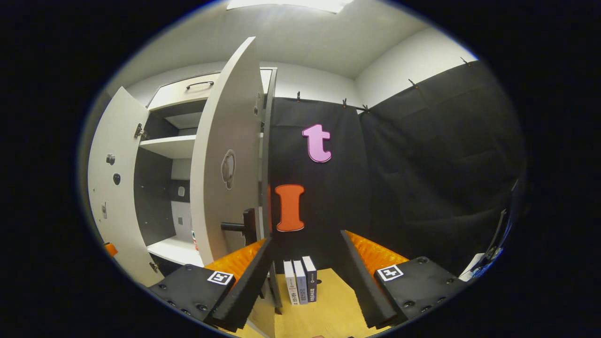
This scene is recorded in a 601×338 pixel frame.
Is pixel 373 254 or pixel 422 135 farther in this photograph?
pixel 422 135

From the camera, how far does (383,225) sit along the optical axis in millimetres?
813

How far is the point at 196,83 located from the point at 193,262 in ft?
2.372

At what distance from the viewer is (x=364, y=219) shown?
0.888 metres

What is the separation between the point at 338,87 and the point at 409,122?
1.475 m

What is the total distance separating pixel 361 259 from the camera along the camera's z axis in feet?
0.284

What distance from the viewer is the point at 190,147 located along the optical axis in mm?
408

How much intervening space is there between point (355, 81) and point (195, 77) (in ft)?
7.607

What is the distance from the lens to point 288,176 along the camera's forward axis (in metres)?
0.854

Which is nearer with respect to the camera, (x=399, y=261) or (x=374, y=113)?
(x=399, y=261)

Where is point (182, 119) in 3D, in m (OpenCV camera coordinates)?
(-0.509, -0.261, 0.455)

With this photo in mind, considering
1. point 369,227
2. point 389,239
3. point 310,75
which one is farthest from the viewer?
point 310,75

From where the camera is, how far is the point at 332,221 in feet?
2.813

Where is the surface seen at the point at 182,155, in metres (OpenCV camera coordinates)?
(-0.517, -0.084, 0.501)

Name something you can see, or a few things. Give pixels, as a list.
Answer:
- tabletop (324, 312)

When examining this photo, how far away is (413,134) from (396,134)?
0.131m

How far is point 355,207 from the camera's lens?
0.891m

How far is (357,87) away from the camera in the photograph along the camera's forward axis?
183.0 cm
